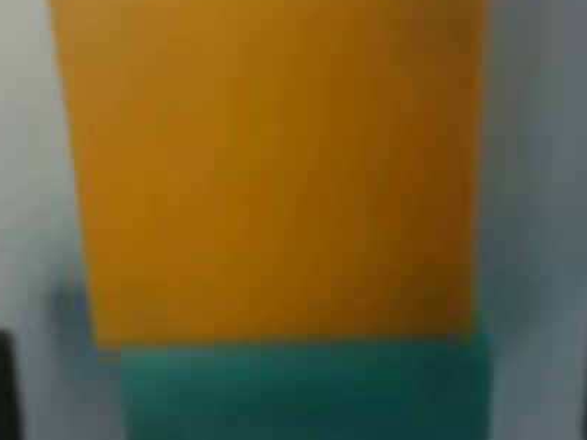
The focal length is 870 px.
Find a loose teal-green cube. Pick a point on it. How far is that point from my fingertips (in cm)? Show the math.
Where the fingertips would meet: pixel (291, 378), depth ≈ 12.0 cm
Loose teal-green cube: pixel (305, 417), depth ≈ 10.0 cm
Ahead = object depth − fingertip depth = 10.0 − 12.0 = -2.0 cm
Right of the fingertips ≈ 0.1 cm
Down from the fingertips ≈ -0.1 cm
Straight-line distance = √(ahead² + right² + down²) = √((-2.0)² + 0.1² + (-0.1)²) = 2.0 cm
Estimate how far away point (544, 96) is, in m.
0.136
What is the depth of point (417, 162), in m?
0.095
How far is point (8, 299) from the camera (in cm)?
13.9
